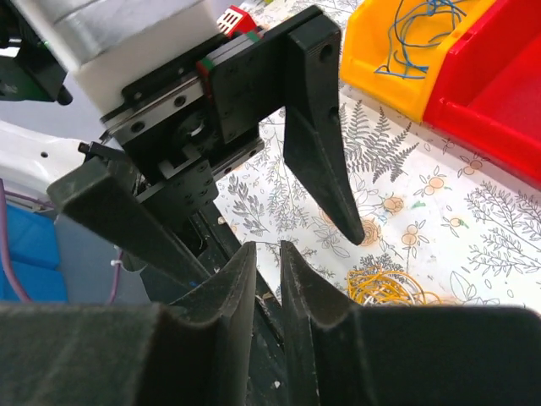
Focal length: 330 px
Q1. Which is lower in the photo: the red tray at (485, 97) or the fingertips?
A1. The fingertips are lower in the photo.

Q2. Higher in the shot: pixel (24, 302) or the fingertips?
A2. The fingertips are higher in the shot.

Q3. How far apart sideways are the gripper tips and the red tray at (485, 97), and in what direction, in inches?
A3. Looks like 8.3 inches to the right.

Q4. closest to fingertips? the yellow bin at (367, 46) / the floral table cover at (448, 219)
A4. Should be the floral table cover.

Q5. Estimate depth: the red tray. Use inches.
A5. About 12.6 inches.

